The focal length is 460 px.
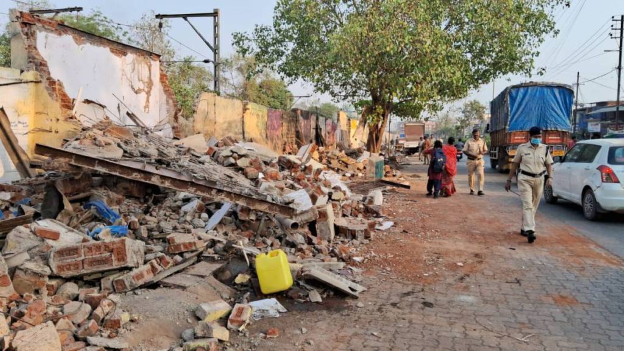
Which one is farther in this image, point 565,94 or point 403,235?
point 565,94

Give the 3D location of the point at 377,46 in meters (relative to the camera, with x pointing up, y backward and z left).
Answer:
(4.30, -15.38, -2.18)

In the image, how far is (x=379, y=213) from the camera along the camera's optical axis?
9164 millimetres

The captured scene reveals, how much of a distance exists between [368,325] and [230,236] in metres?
2.82

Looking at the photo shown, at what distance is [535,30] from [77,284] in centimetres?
1939

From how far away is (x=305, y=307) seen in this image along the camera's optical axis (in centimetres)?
454

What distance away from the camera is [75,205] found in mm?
6898

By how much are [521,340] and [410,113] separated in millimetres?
19183

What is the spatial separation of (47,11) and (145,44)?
8838 mm

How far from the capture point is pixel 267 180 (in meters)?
8.52

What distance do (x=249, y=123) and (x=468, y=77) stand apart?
9122mm

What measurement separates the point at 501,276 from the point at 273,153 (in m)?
8.06

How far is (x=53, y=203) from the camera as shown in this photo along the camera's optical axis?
21.6ft

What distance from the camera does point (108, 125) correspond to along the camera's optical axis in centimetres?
827

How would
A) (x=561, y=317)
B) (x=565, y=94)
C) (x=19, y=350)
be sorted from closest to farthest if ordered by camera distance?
(x=19, y=350) < (x=561, y=317) < (x=565, y=94)

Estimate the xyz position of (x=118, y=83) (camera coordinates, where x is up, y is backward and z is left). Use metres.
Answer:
(2.29, -11.45, 4.79)

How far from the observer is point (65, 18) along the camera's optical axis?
1217 inches

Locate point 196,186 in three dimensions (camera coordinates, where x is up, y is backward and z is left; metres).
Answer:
(-0.15, -6.20, 1.55)

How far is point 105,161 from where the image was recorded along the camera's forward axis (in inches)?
233

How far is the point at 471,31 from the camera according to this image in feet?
57.8

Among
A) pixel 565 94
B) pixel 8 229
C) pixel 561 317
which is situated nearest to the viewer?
pixel 561 317

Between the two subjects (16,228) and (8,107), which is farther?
(8,107)

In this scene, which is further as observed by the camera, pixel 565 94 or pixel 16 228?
pixel 565 94
